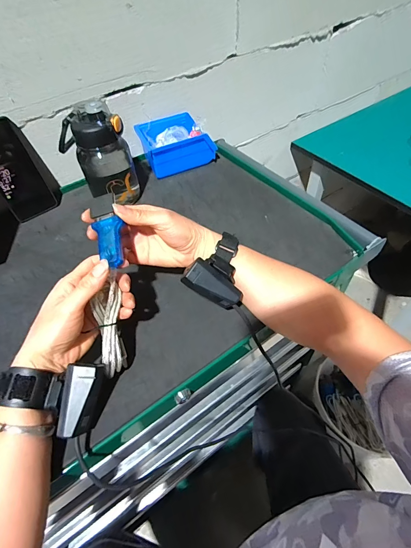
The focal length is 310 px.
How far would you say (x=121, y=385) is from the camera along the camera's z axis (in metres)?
0.363

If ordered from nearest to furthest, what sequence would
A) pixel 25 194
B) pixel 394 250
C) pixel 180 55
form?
pixel 180 55
pixel 25 194
pixel 394 250

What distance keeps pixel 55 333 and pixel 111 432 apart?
126mm

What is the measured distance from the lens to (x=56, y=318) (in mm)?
303

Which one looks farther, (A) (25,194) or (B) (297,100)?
(B) (297,100)

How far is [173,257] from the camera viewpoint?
0.400 m

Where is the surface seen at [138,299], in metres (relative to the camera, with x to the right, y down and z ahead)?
(-0.096, 0.036, 0.439)

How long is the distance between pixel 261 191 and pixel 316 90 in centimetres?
51.6

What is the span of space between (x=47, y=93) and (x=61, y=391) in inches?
18.60

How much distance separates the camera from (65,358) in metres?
0.319

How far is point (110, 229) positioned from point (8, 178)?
0.309 m

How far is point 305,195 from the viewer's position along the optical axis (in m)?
0.581

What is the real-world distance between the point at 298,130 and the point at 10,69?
746 mm

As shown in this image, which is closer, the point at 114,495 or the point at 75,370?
the point at 75,370

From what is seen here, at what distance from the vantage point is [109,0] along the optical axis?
18.64 inches

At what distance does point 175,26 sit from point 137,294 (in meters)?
0.489

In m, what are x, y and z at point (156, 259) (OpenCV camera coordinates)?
(-0.065, -0.019, 0.402)

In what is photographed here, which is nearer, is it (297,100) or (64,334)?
(64,334)

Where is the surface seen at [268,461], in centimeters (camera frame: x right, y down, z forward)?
(12.9, 38.6, 62.8)

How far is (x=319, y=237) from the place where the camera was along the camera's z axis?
49.2cm

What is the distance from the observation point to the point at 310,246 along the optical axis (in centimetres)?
48.3

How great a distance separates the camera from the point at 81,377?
12.01 inches

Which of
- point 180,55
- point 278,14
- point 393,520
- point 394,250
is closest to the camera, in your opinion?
point 393,520
